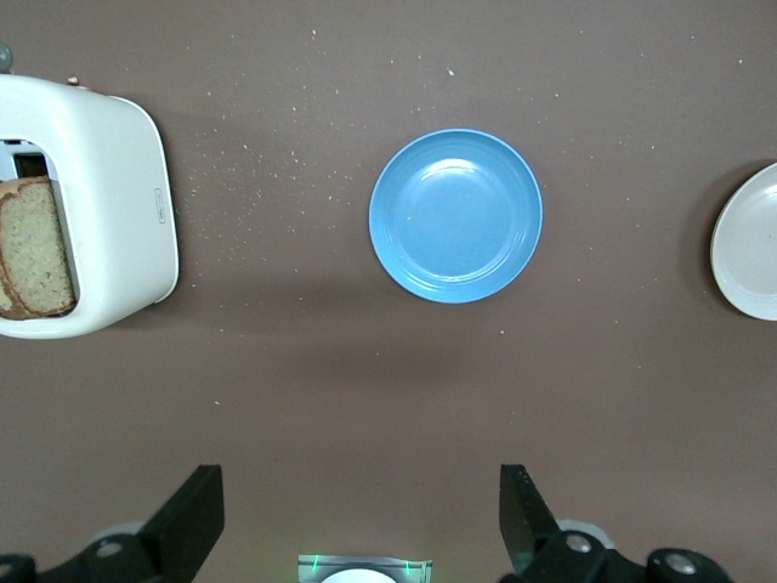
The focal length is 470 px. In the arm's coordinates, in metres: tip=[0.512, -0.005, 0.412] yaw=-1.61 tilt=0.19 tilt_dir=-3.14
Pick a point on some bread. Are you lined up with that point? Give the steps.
Bread: pixel (37, 284)
Going straight down, the gripper lands at: (380, 256)
Error right in the picture ≈ -0.269 m
Error up in the picture ≈ 0.017 m (as if seen from straight overhead; perspective puts the point's pixel below the landing spot)
Picture right, in the arm's axes = (cos(yaw), sin(yaw)) = (cos(-1.61), sin(-1.61)) = (-0.039, -0.999)
Picture up, in the arm's axes = (-sin(yaw), cos(yaw)) = (0.999, -0.039)
Move = error right × picture right + error up × picture up = -0.269 × (-0.039, -0.999) + 0.017 × (0.999, -0.039) = (0.027, 0.268) m
Target = tip + move = (0.512, -0.005) + (0.027, 0.268) = (0.539, 0.263) m
Distance to move = √(0.027² + 0.268²) = 0.269 m
Lined up (within 0.02 m)? 0.269 ≥ 0.02, so no
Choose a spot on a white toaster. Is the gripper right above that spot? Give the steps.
White toaster: pixel (98, 145)
Going straight down, the gripper lands at: (380, 256)
Error right in the picture ≈ -0.242 m
Error up in the picture ≈ 0.125 m
Picture right, in the arm's axes = (cos(yaw), sin(yaw)) = (cos(-1.61), sin(-1.61)) = (-0.039, -0.999)
Picture up, in the arm's axes = (-sin(yaw), cos(yaw)) = (0.999, -0.039)
Move = error right × picture right + error up × picture up = -0.242 × (-0.039, -0.999) + 0.125 × (0.999, -0.039) = (0.134, 0.237) m
Target = tip + move = (0.512, -0.005) + (0.134, 0.237) = (0.646, 0.232) m
Distance to move = √(0.134² + 0.237²) = 0.272 m
Lined up (within 0.02 m)? 0.272 ≥ 0.02, so no
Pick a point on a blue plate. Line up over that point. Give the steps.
Blue plate: pixel (457, 201)
Going straight down, the gripper lands at: (380, 256)
Error right in the picture ≈ 0.090 m
Error up in the picture ≈ 0.060 m
Picture right, in the arm's axes = (cos(yaw), sin(yaw)) = (cos(-1.61), sin(-1.61)) = (-0.039, -0.999)
Picture up, in the arm's axes = (-sin(yaw), cos(yaw)) = (0.999, -0.039)
Move = error right × picture right + error up × picture up = 0.090 × (-0.039, -0.999) + 0.060 × (0.999, -0.039) = (0.056, -0.092) m
Target = tip + move = (0.512, -0.005) + (0.056, -0.092) = (0.568, -0.097) m
Distance to move = √(0.056² + (-0.092)²) = 0.108 m
Lined up to begin with (within 0.02 m)? 0.108 ≥ 0.02, so no
